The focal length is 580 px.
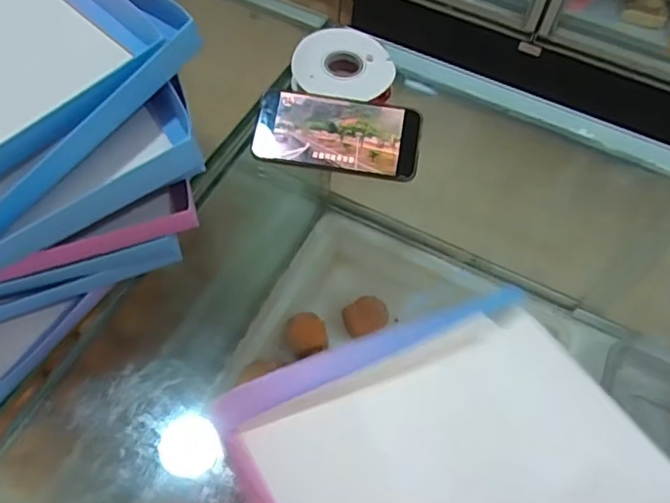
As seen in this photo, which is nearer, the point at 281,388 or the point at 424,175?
the point at 281,388

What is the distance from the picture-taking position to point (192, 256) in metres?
0.800

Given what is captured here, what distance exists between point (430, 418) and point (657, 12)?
1674mm

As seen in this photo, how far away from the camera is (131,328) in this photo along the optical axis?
0.745 meters

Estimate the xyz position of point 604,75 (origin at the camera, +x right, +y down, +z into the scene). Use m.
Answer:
(0.803, -0.525, 1.735)

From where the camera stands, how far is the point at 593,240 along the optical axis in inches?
64.97

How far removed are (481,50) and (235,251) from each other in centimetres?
135.6

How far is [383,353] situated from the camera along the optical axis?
0.431m

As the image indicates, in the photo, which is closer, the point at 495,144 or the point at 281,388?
the point at 281,388

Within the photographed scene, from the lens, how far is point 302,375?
0.413 metres

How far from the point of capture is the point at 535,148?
72.78 inches

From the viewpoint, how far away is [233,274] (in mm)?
828

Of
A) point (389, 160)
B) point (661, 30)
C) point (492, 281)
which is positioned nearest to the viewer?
point (389, 160)

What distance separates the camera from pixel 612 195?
1.681m

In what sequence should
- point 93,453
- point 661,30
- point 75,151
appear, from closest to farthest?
point 75,151 → point 93,453 → point 661,30

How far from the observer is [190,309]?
0.797m

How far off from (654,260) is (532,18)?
0.754m

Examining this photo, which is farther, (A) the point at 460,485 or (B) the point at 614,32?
(B) the point at 614,32

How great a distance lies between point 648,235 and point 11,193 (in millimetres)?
1620

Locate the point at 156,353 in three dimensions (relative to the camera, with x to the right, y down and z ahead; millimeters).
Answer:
(-234, 133, 763)

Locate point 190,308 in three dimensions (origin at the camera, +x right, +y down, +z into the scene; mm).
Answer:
(-198, 78, 797)

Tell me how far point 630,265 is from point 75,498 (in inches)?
57.36

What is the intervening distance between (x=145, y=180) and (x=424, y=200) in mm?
1579
